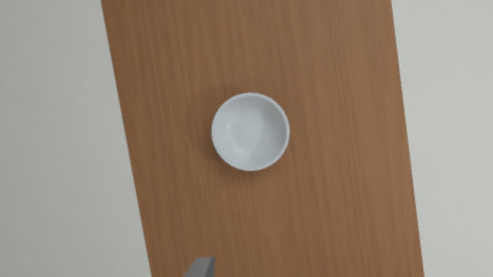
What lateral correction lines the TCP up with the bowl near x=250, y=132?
left 2.1 in
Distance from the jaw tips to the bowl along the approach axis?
8.3 in
